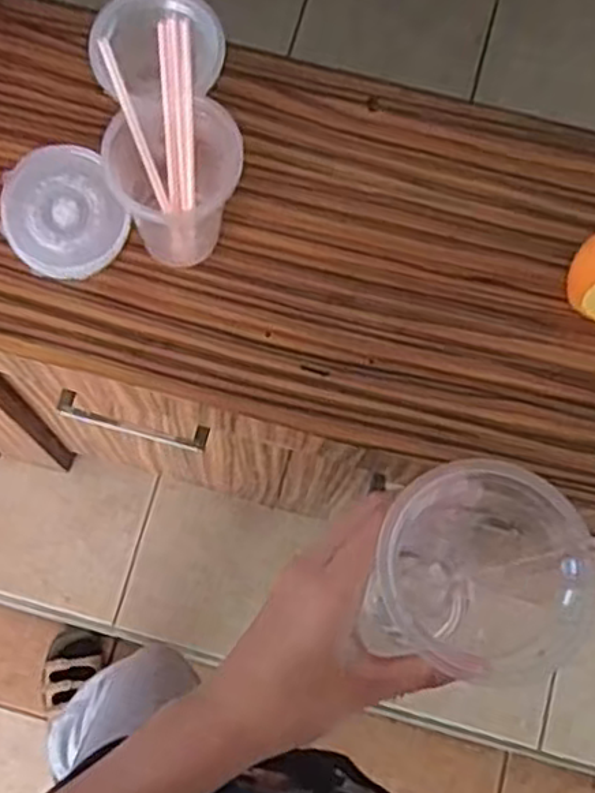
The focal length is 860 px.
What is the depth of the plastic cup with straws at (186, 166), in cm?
59.3
